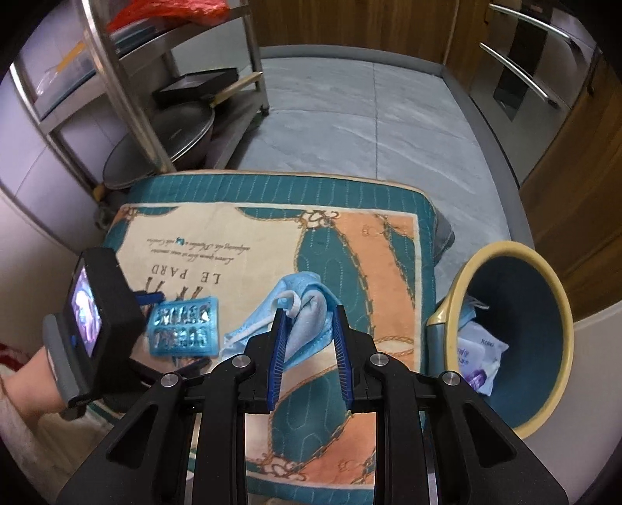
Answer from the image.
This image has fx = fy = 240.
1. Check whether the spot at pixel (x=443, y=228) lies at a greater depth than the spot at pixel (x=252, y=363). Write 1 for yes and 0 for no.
1
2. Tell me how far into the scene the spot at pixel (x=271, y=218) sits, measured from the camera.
302 mm
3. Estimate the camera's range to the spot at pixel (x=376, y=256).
271 mm
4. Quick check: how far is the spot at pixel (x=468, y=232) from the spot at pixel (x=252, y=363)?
657 mm
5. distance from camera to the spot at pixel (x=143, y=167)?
380 mm
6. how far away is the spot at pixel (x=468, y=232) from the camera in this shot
546 mm
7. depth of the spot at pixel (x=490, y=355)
302 mm
